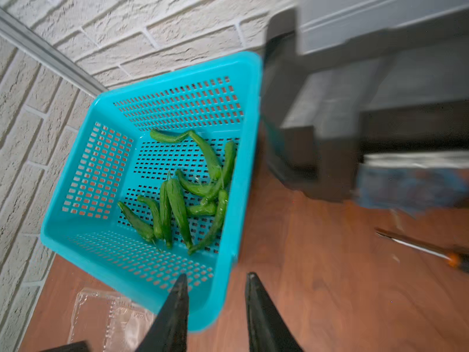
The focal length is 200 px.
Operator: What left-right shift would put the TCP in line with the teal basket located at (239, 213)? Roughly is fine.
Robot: right by 13 millimeters
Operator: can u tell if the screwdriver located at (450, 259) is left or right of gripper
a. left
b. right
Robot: b
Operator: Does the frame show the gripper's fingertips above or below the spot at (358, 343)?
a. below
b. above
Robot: b
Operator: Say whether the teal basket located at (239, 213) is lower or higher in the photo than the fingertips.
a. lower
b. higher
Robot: b
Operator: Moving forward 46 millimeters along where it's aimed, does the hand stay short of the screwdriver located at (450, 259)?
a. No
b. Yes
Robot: b
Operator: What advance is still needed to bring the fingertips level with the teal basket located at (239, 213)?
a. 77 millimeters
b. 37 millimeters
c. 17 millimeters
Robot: a
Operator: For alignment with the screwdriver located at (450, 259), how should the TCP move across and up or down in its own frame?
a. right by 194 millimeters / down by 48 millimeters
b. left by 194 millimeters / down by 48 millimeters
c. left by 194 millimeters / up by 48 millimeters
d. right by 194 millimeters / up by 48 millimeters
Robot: a
